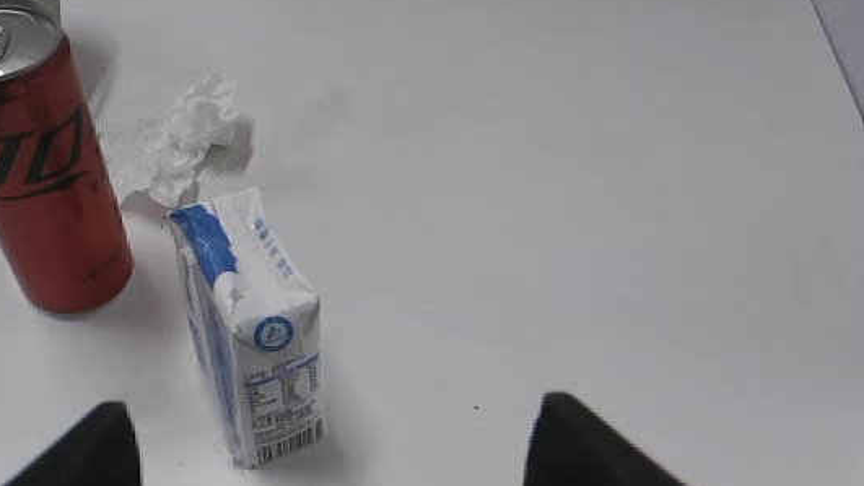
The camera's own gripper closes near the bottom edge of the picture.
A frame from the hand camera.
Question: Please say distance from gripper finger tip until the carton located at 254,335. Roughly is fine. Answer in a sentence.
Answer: The gap between the jaw tips and the carton located at 254,335 is about 16cm.

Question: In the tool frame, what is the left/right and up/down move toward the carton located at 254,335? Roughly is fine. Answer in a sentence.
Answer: To line the gripper up with the carton located at 254,335 in its own frame, it should move 3cm left and 5cm down.

